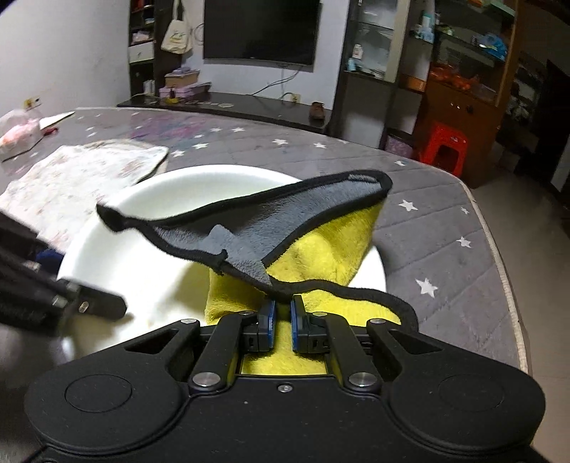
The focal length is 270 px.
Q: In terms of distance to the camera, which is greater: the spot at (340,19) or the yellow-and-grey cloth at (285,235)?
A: the spot at (340,19)
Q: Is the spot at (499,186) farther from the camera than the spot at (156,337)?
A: yes
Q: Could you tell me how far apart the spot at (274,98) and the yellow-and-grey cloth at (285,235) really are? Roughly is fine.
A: 8 feet
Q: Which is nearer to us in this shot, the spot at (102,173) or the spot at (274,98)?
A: the spot at (102,173)
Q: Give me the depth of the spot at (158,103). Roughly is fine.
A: 6 feet
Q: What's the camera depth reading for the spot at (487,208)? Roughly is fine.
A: 6 feet
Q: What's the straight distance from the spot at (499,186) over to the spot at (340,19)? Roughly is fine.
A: 8 feet
